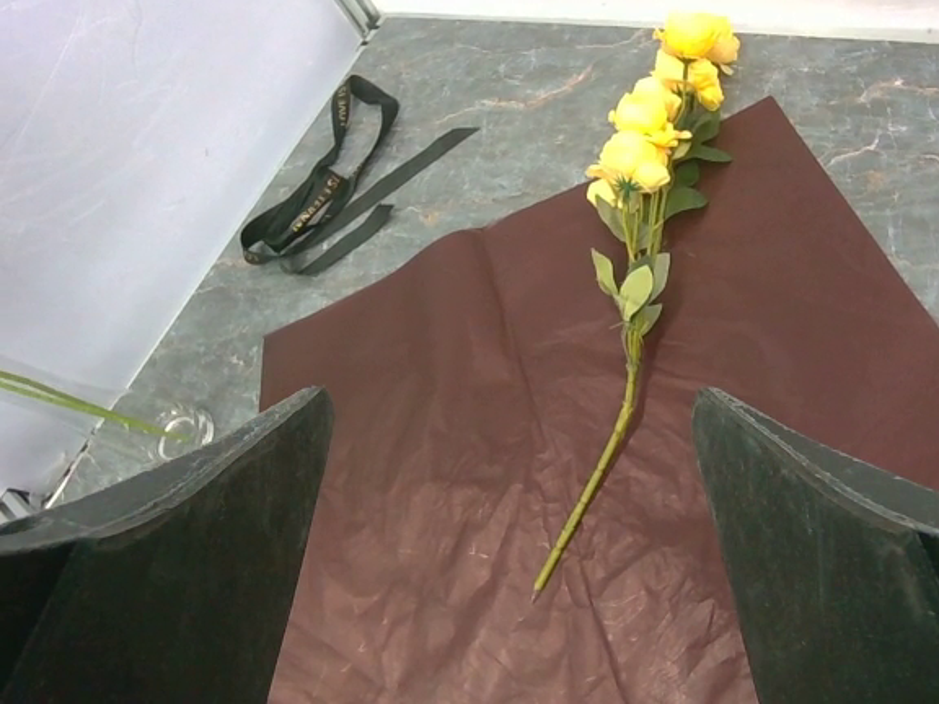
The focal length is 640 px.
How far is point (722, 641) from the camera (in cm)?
36.9
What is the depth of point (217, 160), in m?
0.778
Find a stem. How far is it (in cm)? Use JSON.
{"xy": [595, 479], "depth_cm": 43.9}
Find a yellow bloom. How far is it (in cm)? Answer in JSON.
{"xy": [690, 35], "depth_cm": 50.6}
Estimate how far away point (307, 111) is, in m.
0.839
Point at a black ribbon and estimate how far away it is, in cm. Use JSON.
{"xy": [320, 207], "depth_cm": 69.1}
